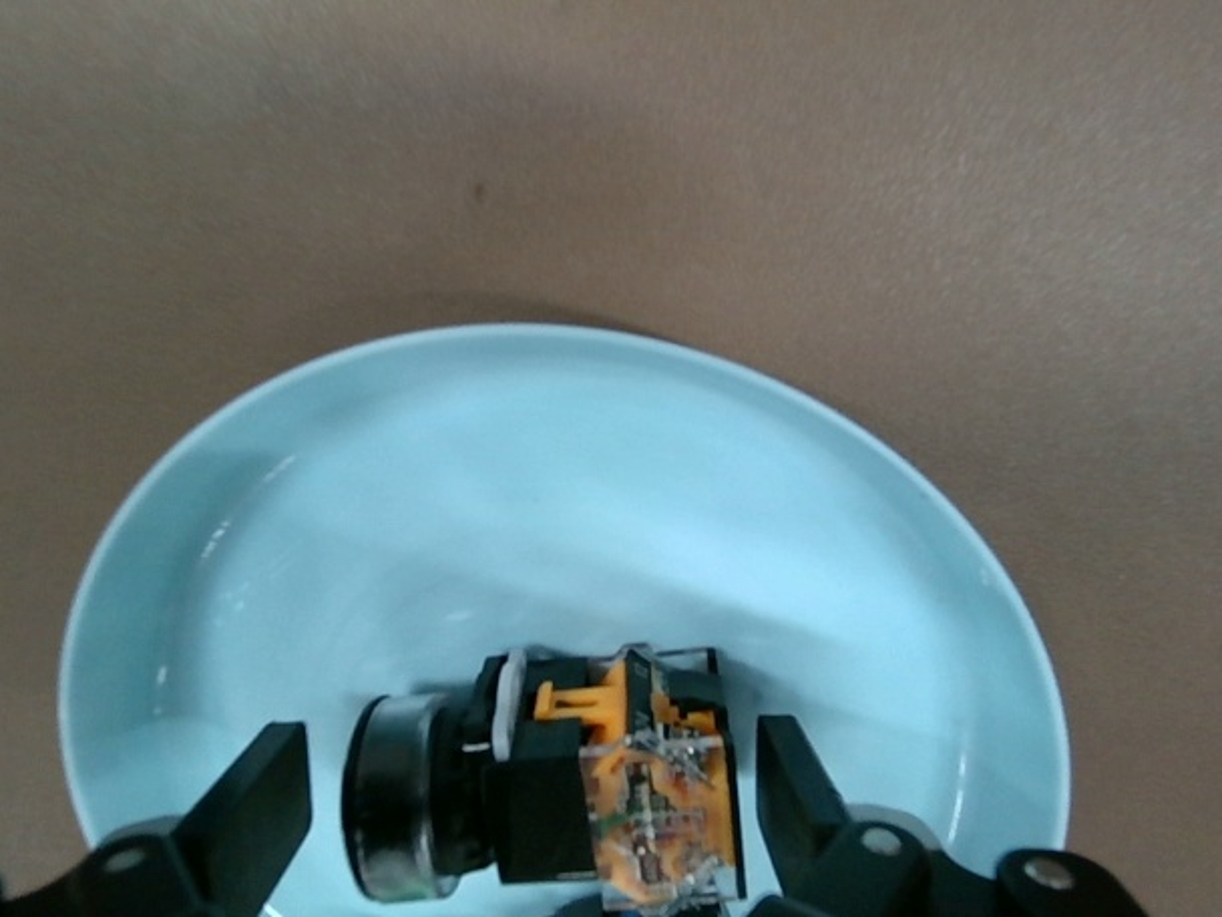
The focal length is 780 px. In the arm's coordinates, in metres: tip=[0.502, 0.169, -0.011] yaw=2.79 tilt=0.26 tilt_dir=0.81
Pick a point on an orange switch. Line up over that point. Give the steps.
Orange switch: pixel (609, 781)
Where the gripper would land: (536, 737)
Offset right in the image ≈ 0.018 m
Offset up in the image ≈ 0.017 m (as if seen from straight overhead; perspective puts the point's pixel below the landing spot)
Image right, in the arm's axes = (cos(yaw), sin(yaw)) = (cos(2.79), sin(2.79)) = (-0.939, 0.344)
Image up, in the arm's axes = (-sin(yaw), cos(yaw)) = (-0.344, -0.939)
Move = offset right · image right + offset up · image up = 0.018 · (-0.939, 0.344) + 0.017 · (-0.344, -0.939) = (-0.023, -0.010) m
Goal = tip + move = (0.502, 0.169) + (-0.023, -0.010) = (0.479, 0.159) m
Distance to move = √((-0.023)² + (-0.010)²) = 0.025 m
Lined up to begin with (within 0.02 m)? 0.025 ≥ 0.02, so no
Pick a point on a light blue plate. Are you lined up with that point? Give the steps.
Light blue plate: pixel (539, 475)
Where the gripper would land: (536, 737)
Offset right in the image ≈ 0.004 m
Offset up in the image ≈ 0.060 m
Image right, in the arm's axes = (cos(yaw), sin(yaw)) = (cos(2.79), sin(2.79)) = (-0.939, 0.344)
Image up, in the arm's axes = (-sin(yaw), cos(yaw)) = (-0.344, -0.939)
Move = offset right · image right + offset up · image up = 0.004 · (-0.939, 0.344) + 0.060 · (-0.344, -0.939) = (-0.024, -0.055) m
Goal = tip + move = (0.502, 0.169) + (-0.024, -0.055) = (0.478, 0.114) m
Distance to move = √((-0.024)² + (-0.055)²) = 0.060 m
Lined up (within 0.02 m)? 0.060 ≥ 0.02, so no
